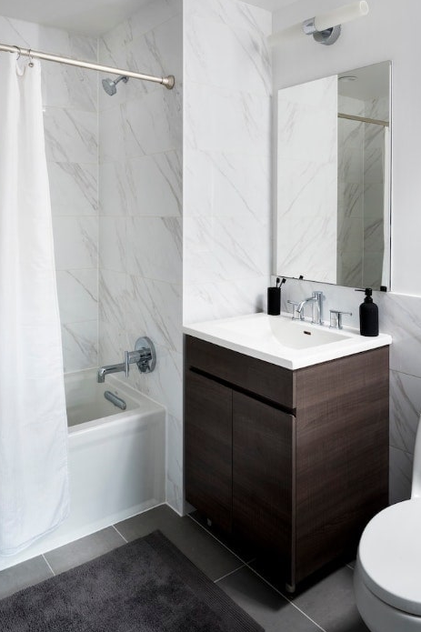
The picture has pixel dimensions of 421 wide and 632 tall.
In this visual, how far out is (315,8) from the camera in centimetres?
230

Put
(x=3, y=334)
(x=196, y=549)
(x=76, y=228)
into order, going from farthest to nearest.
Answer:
1. (x=76, y=228)
2. (x=196, y=549)
3. (x=3, y=334)

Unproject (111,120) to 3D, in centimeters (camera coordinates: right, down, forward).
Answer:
(-54, -106, 281)

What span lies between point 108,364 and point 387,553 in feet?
6.46

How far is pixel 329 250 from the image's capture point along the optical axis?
2352 millimetres

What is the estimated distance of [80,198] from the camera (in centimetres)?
295

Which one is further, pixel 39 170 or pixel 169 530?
pixel 169 530

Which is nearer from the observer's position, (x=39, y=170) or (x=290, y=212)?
(x=39, y=170)

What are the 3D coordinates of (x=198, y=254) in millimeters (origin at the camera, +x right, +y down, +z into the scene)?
(-54, -280, 2356)

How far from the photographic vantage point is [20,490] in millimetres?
1964

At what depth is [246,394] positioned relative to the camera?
6.58 ft

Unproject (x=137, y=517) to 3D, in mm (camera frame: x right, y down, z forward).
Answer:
(-342, 949, 2450)

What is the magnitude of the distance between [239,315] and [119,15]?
1.58m

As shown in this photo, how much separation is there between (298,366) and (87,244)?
5.57ft

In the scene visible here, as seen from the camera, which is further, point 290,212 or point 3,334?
point 290,212

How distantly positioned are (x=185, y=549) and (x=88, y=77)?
248 centimetres

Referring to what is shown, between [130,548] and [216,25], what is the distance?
2.31 meters

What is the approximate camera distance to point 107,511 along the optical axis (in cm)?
239

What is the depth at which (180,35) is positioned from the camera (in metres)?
2.21

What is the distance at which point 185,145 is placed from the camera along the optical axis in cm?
225

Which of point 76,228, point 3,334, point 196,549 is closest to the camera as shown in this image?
point 3,334

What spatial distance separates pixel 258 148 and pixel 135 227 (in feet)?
2.38

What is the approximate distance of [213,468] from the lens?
88.0 inches
